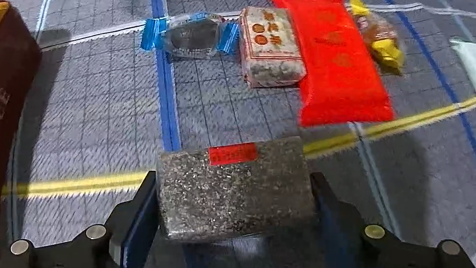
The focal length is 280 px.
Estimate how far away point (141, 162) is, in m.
0.135
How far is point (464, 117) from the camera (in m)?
0.161
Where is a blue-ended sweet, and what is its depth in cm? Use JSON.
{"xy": [193, 36], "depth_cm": 16.0}
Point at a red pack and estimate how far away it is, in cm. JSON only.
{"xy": [338, 61], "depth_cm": 15.8}
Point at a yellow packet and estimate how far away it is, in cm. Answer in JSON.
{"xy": [378, 34], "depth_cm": 16.4}
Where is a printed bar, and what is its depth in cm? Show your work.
Pixel: (270, 47)
Opposite edges: (239, 48), (298, 45)
Size in pixels = √((298 − 239)² + (48 − 45)²) = 59 px
Real size ≈ 3.3 cm
Depth = focal length × real size ÷ size in pixels = 280 × 3.3 ÷ 59 = 15.7 cm
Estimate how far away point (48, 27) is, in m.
0.181
